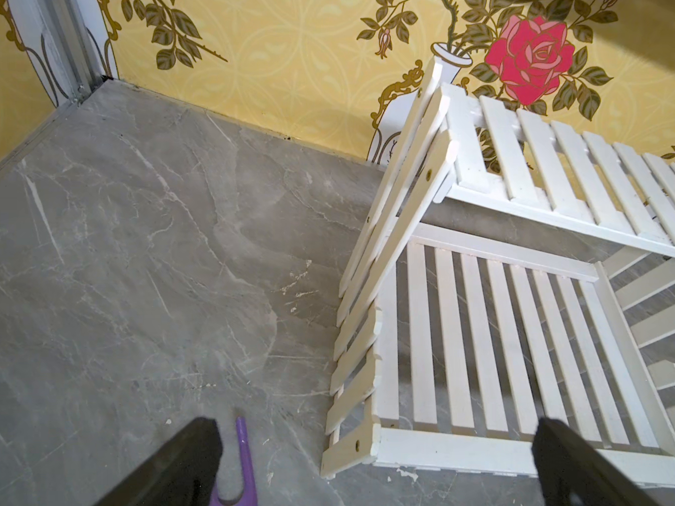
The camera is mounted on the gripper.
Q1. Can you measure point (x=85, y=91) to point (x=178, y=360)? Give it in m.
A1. 0.468

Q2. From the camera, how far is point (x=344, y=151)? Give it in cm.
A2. 63.0

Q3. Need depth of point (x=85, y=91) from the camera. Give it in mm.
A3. 577

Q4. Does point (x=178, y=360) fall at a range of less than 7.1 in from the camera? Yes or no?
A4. no

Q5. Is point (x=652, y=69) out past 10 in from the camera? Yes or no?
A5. yes

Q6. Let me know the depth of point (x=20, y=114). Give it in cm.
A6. 50.8

